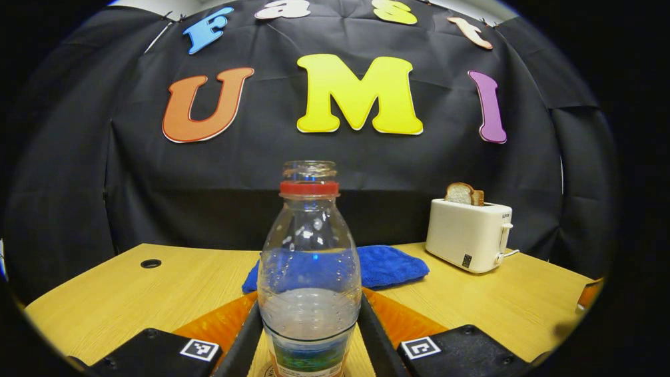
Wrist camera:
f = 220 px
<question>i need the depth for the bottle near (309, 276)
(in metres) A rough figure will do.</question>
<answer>Seen from the camera, the bottle near (309, 276) lies at a depth of 0.09 metres.</answer>
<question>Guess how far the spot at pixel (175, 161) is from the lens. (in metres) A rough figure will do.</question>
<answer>The spot at pixel (175, 161) is at a depth of 0.45 metres.</answer>
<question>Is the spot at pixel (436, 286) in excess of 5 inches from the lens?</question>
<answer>Yes</answer>
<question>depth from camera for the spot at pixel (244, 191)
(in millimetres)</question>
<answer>From the lens, the spot at pixel (244, 191) is about 472 millimetres away.</answer>
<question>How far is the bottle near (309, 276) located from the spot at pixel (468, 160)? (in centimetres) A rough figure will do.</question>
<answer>Between the bottle near (309, 276) and the spot at pixel (468, 160), the distance is 61 centimetres.</answer>
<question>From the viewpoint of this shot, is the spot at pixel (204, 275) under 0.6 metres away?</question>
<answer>Yes</answer>
